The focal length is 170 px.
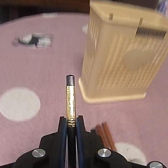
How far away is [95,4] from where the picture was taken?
0.222 meters

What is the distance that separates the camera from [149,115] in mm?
293

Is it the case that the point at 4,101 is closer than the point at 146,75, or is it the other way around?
the point at 4,101

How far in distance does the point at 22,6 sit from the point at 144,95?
2.275ft

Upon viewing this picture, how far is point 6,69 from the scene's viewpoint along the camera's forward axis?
0.312 meters

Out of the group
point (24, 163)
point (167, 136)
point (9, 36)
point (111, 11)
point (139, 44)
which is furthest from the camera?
point (9, 36)

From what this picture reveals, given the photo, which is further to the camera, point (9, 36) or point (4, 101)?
point (9, 36)

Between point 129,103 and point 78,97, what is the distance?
9.8cm

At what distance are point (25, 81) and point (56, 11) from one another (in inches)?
22.80

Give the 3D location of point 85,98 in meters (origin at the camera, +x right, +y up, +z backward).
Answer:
(0.002, -0.025, -0.292)

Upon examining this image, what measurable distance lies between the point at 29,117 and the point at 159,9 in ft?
2.741

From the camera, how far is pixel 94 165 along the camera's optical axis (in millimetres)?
76

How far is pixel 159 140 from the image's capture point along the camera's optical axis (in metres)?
0.254

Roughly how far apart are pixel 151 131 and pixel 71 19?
44.2 cm

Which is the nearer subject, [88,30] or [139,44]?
[139,44]

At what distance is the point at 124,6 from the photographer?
0.246m

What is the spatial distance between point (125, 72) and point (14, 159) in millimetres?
207

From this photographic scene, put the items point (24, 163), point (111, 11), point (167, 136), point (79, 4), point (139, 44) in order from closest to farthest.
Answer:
1. point (24, 163)
2. point (139, 44)
3. point (111, 11)
4. point (167, 136)
5. point (79, 4)

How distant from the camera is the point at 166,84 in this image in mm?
373

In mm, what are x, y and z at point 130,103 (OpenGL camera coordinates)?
(88, -38, -306)

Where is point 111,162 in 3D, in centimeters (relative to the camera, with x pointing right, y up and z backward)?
(1.4, -3.8, -7.3)

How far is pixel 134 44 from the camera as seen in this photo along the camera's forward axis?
21.9cm

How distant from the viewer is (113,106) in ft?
0.965
